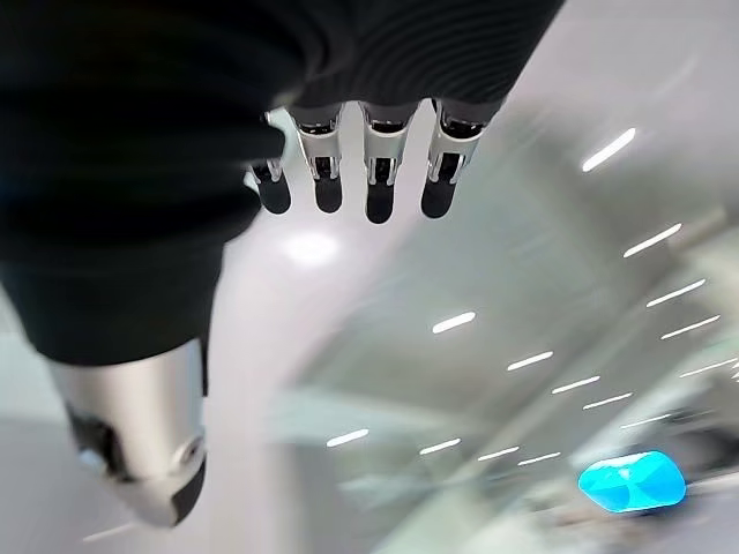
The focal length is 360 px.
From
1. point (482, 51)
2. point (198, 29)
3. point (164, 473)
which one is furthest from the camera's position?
point (164, 473)

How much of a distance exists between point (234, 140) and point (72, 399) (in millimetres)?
56

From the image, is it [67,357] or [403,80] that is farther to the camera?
[403,80]

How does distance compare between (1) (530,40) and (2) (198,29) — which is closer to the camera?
(2) (198,29)

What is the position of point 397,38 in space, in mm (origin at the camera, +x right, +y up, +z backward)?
(9, 49, -71)

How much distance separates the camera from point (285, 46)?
61 millimetres

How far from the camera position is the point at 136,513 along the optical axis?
0.110 meters

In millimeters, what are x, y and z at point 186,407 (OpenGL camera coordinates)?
(-45, -31, -99)

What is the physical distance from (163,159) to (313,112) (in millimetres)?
68

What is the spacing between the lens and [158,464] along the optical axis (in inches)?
3.89

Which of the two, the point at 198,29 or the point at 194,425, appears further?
the point at 194,425

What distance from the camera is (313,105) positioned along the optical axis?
0.304 ft

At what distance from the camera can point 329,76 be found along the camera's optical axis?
0.076 meters

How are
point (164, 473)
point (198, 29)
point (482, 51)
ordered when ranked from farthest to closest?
1. point (164, 473)
2. point (482, 51)
3. point (198, 29)

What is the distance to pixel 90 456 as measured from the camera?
9.2cm

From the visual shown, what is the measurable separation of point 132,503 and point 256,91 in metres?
0.114

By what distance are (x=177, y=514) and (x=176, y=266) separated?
0.095m

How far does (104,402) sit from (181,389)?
0.029 m

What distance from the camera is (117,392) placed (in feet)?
0.214

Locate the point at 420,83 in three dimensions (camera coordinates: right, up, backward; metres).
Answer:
(0.015, 0.048, -0.084)

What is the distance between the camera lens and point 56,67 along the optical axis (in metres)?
0.045

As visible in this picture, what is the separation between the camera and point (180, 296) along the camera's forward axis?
0.063 m
